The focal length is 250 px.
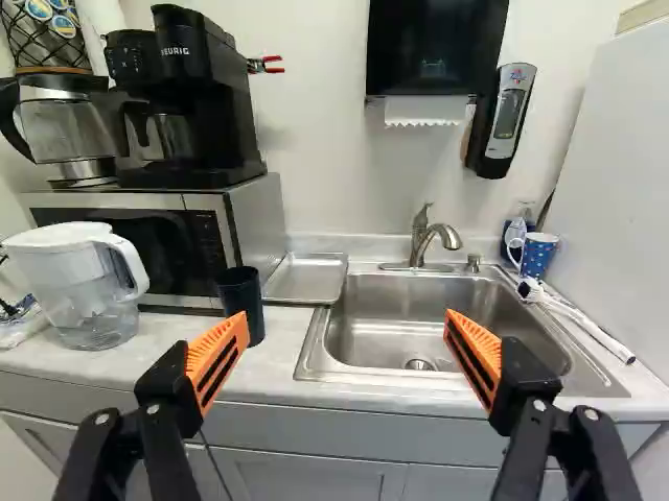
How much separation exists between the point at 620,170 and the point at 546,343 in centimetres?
45.4

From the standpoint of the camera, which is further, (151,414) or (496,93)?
(496,93)

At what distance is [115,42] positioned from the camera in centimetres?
48.6

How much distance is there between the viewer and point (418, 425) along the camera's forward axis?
1.543ft

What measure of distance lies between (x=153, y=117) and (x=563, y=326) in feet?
3.611

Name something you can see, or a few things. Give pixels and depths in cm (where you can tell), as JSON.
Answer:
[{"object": "clear pitcher", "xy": [83, 287]}, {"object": "faucet", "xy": [427, 234], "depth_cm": 77.5}, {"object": "microwave", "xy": [157, 244], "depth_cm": 57.8}, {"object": "shallow metal tray", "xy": [306, 279], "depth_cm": 82.4}, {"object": "dark cup", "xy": [244, 304], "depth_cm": 51.4}, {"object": "white brush", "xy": [585, 323], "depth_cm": 59.7}]

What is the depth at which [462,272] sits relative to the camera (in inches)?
34.07

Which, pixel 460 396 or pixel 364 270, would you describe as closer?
pixel 460 396

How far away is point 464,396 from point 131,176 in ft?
2.789

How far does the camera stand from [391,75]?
56.8 centimetres

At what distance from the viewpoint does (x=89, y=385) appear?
49.8cm

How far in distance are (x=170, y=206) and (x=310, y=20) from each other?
0.663m

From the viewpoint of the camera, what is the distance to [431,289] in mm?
863

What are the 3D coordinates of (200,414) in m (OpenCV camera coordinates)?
(-0.071, 0.075, 0.123)

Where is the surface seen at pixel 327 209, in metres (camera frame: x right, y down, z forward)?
(-0.061, -0.203, 0.942)

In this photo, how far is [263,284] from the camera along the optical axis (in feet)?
2.423

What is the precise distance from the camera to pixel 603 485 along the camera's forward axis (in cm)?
7.5
